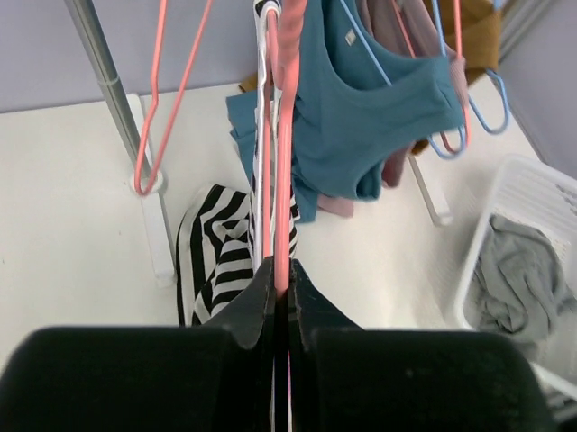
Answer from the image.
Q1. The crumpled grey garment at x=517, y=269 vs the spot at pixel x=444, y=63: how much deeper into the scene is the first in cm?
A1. ~22.6 centimetres.

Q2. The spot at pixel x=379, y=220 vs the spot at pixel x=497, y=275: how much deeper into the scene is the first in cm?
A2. ~9.0 centimetres.

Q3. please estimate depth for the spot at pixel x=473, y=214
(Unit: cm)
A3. ~67.7 centimetres.

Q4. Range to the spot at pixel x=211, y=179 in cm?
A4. ~63.2 centimetres.

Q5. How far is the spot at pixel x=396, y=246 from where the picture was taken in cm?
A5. ~62.9 centimetres.

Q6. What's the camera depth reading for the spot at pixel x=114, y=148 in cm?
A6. ~62.9 centimetres.

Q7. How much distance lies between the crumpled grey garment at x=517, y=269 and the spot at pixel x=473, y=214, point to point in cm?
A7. ~16.6 centimetres.

